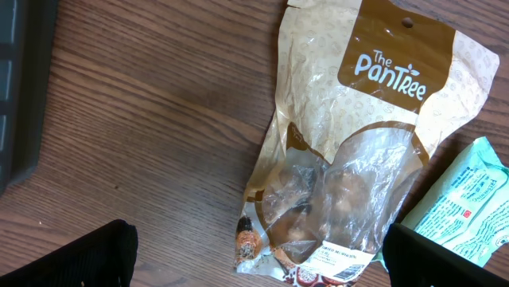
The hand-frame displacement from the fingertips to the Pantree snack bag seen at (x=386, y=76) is 8.0cm right, 4.0cm up and 8.8cm forward.
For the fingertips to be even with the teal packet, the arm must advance 7.4cm.
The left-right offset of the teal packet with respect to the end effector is 14.9cm right.
